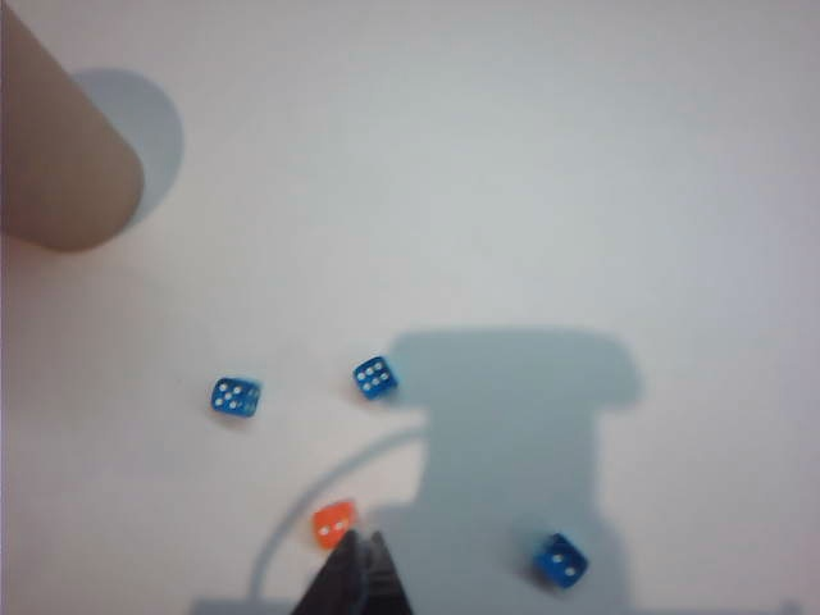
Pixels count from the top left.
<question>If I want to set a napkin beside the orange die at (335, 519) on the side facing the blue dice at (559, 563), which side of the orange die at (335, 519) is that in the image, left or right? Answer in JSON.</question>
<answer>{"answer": "right"}</answer>
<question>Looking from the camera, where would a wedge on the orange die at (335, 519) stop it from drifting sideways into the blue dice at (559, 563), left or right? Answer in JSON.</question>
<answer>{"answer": "right"}</answer>
